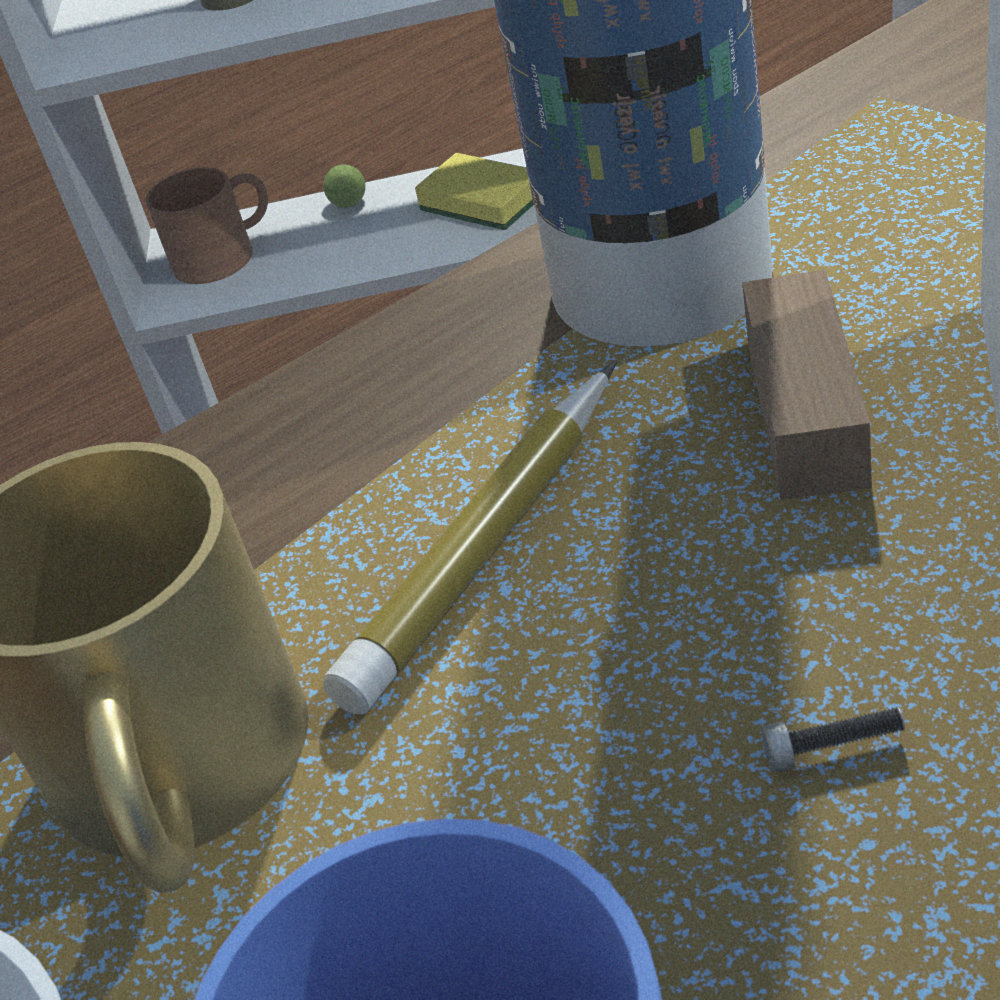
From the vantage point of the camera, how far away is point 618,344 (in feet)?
1.649

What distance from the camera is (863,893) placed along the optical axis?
33.6 cm

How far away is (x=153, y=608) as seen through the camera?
335 mm

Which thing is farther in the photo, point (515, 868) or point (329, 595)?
point (329, 595)

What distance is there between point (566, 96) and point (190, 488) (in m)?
0.164

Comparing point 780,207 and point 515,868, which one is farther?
point 780,207

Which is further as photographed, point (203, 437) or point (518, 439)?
point (203, 437)

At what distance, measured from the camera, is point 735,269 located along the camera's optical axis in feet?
1.603

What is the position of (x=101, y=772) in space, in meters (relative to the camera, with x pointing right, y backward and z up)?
(-0.083, -0.319, -0.057)

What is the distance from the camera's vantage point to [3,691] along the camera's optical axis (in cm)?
34.4

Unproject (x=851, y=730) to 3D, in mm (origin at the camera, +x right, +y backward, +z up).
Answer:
(83, -360, -54)

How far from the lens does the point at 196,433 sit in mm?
510

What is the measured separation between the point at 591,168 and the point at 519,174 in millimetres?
1119

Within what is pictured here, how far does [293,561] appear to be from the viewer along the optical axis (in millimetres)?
453

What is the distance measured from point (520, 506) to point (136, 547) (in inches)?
4.27

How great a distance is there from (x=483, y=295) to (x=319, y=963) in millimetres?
317

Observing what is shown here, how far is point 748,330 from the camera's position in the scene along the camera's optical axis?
1.564ft
